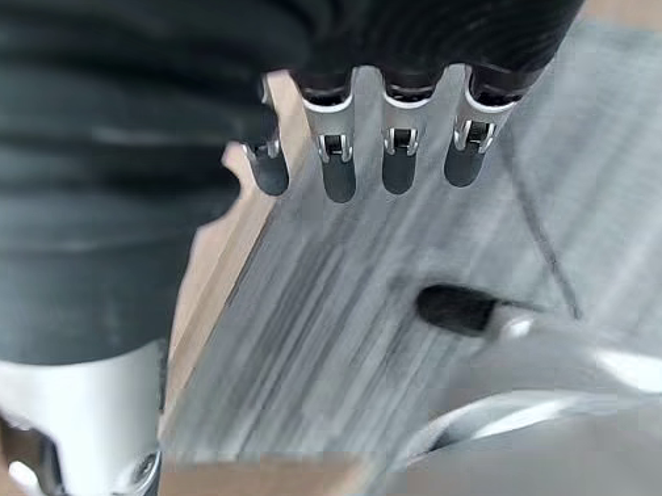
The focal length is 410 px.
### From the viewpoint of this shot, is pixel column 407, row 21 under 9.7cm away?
yes

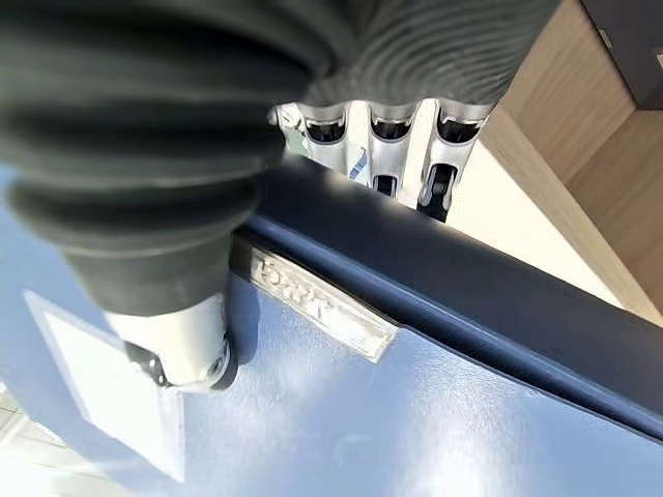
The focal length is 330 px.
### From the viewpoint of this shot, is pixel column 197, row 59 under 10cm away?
yes

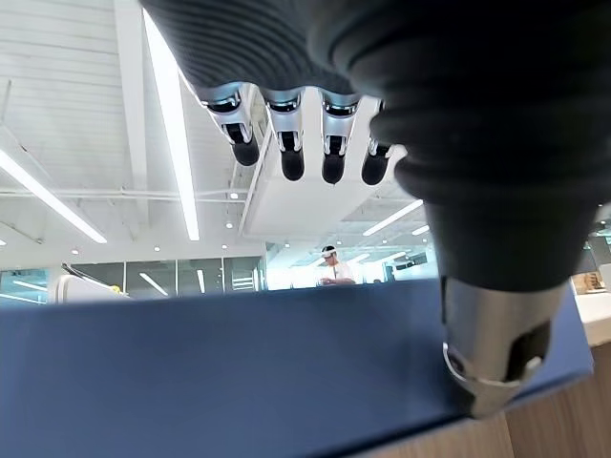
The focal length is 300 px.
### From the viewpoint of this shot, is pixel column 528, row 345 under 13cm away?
yes

